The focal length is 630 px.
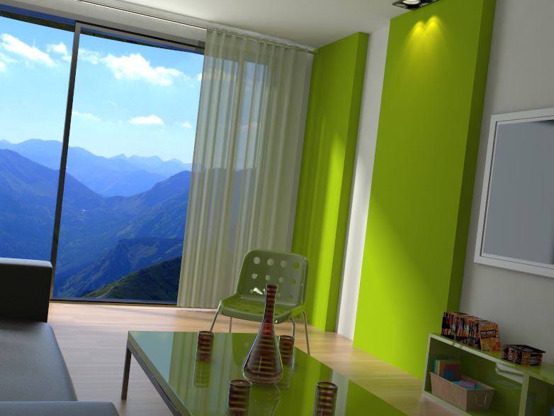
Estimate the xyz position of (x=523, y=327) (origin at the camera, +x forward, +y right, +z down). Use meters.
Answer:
(3.56, 1.41, 0.68)

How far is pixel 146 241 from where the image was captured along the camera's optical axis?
11.8 metres

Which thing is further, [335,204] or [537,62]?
[335,204]

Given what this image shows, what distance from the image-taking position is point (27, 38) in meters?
11.0

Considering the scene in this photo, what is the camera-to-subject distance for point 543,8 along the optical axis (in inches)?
144

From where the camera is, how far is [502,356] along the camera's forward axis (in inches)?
134

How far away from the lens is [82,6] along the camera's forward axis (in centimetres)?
545

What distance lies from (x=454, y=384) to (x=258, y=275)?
55.2 inches

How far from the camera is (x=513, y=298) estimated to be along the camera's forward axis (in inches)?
144

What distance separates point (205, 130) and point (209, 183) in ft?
1.58

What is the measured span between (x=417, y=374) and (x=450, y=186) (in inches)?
50.8

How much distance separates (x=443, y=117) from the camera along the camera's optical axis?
427cm

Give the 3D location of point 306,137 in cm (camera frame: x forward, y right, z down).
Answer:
(627, 29, -70)

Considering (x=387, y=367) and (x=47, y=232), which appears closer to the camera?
(x=387, y=367)

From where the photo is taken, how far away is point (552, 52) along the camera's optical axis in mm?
3575

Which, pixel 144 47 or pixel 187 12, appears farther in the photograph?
pixel 144 47

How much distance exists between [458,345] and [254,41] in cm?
353

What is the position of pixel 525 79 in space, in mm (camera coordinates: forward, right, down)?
(3745, 1486, -769)

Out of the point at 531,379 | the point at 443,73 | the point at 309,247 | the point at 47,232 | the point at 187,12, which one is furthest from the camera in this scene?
the point at 47,232

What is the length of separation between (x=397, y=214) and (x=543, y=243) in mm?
1356

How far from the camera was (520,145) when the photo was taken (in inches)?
145

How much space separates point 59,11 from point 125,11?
540 mm

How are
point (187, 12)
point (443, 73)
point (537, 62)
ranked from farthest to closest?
1. point (187, 12)
2. point (443, 73)
3. point (537, 62)
